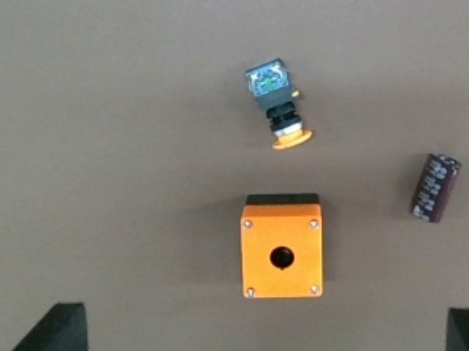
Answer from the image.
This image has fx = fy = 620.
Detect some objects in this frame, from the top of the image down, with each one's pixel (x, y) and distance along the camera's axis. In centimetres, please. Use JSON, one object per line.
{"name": "black cylindrical capacitor", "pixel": [438, 179], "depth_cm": 57.6}
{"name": "orange box", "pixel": [281, 234], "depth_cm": 54.5}

